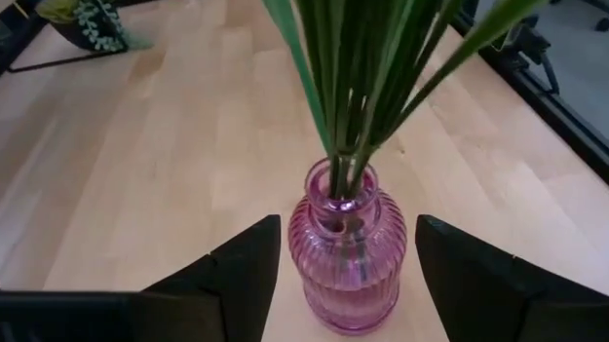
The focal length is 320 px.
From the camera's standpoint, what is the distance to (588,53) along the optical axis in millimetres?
1596

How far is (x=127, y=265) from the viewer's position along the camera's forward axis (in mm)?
266

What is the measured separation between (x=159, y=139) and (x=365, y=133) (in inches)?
13.23

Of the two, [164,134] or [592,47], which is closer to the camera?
[164,134]

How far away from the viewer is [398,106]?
0.08m

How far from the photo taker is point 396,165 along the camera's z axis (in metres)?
0.29

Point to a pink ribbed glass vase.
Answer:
(347, 262)

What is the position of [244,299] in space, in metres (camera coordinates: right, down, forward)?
(-0.013, 0.029, 0.070)

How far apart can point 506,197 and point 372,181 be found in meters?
0.19

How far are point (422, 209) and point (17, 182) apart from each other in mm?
431

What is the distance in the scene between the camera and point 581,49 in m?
1.63

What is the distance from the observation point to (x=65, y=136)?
1.307 feet

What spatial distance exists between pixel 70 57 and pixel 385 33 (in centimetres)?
65.0

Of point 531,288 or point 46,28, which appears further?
point 46,28

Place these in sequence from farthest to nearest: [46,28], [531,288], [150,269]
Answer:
[46,28] → [150,269] → [531,288]

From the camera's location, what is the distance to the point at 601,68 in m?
1.50

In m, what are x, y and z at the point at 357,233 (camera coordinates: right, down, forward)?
(0.022, 0.027, 0.134)

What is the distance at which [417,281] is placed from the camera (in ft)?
0.73
